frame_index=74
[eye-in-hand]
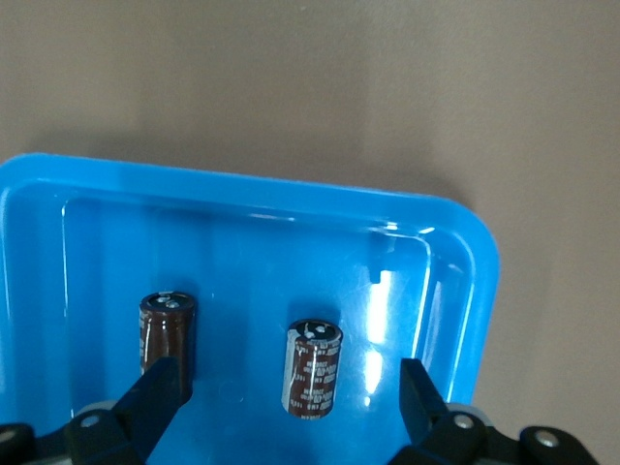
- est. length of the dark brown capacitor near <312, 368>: 2.1 inches
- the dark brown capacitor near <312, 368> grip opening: 1.1 inches
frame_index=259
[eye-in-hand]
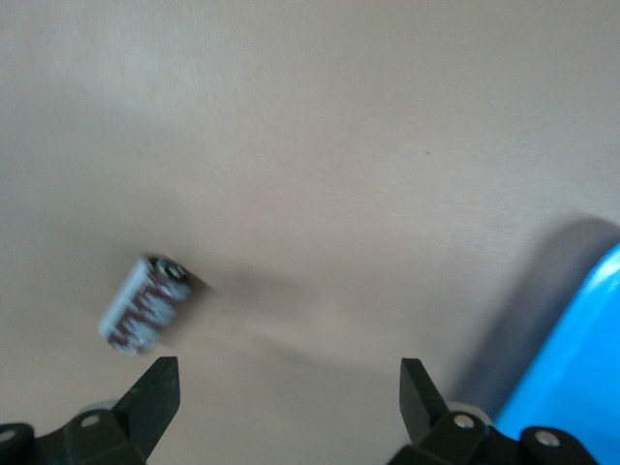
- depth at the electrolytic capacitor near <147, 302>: 7.5 inches
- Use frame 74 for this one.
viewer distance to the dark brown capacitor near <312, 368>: 7.6 inches
